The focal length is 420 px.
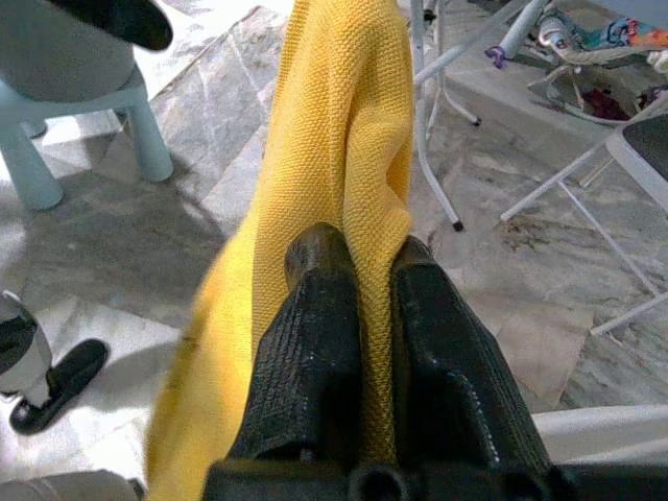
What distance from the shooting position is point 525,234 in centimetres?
124.3

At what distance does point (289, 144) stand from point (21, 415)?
0.915 metres

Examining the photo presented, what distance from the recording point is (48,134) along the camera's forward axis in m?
1.048

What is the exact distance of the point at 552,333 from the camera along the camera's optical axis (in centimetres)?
108.7

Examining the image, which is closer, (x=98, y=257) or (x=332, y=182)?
(x=332, y=182)

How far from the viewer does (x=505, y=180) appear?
4.417ft

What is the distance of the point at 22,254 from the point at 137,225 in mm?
236

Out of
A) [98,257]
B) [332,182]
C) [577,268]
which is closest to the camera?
[332,182]

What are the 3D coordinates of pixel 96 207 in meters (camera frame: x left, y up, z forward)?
(0.561, 0.095, 0.993)

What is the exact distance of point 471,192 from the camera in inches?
50.45

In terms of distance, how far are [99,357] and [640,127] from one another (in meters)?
1.274

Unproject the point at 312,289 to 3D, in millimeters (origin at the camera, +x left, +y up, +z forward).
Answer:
(3, -7, 66)

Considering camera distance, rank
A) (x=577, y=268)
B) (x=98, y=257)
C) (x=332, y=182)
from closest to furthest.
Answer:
1. (x=332, y=182)
2. (x=98, y=257)
3. (x=577, y=268)

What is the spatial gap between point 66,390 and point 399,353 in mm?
920

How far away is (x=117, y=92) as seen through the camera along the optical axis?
2.727 ft

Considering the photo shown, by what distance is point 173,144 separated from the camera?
3.666 feet

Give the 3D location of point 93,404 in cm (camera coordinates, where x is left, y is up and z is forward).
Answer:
(46.4, -30.3, 81.0)

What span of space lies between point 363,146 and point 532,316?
1152 millimetres

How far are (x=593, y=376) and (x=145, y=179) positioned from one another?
4.017 ft

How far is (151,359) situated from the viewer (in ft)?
2.828

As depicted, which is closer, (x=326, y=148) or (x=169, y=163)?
(x=326, y=148)

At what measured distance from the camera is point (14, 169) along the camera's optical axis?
0.885 meters

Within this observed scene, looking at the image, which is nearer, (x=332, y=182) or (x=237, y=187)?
(x=332, y=182)
